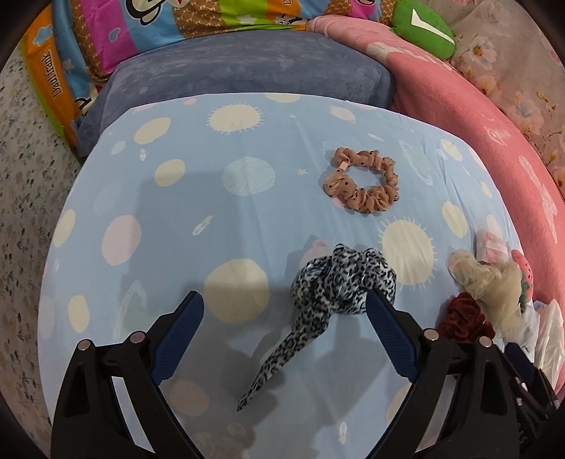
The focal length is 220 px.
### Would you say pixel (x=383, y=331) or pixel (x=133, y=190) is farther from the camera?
pixel (x=133, y=190)

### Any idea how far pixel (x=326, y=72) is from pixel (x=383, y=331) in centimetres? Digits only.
49.6

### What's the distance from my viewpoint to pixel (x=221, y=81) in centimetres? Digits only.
29.8

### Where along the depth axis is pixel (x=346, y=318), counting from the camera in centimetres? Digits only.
14.1

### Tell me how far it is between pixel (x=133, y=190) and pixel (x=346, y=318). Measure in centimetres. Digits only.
22.0

